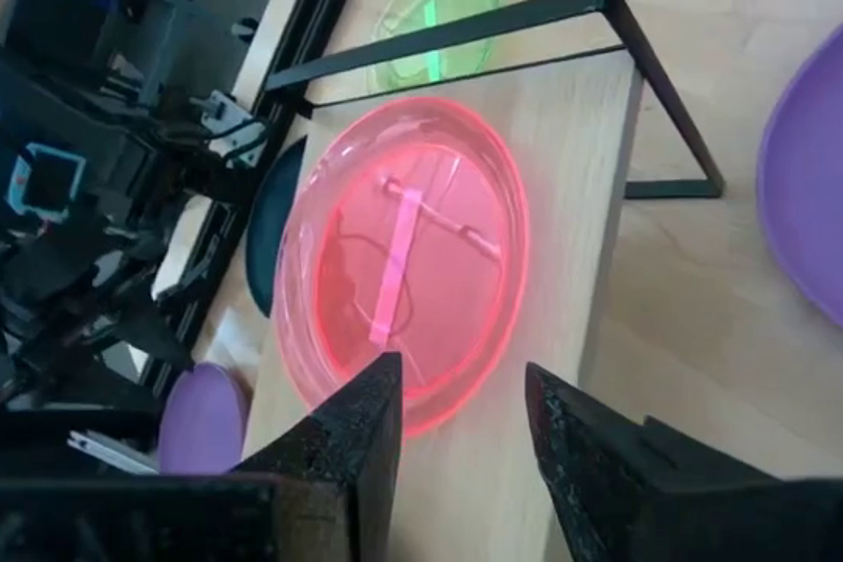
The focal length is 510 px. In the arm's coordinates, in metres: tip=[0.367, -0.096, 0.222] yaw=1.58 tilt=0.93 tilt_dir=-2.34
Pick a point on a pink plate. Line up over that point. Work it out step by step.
Pink plate: pixel (409, 261)
Going straight down, the gripper lands at: (719, 390)
Error right in the image ≈ -0.088 m
Error up in the image ≈ 0.059 m
Image right, in the arm's axes = (cos(yaw), sin(yaw)) = (cos(1.58), sin(1.58)) = (-0.009, 1.000)
Image up, in the arm's axes = (-sin(yaw), cos(yaw)) = (-1.000, -0.009)
Move = error right × image right + error up × image up = -0.088 × (-0.009, 1.000) + 0.059 × (-1.000, -0.009) = (-0.058, -0.089) m
Target = tip + move = (0.367, -0.096) + (-0.058, -0.089) = (0.309, -0.185) m
Length of the move = √((-0.058)² + (-0.089)²) = 0.106 m
Lined up before the move (within 0.02 m)? 0.106 ≥ 0.02, so no
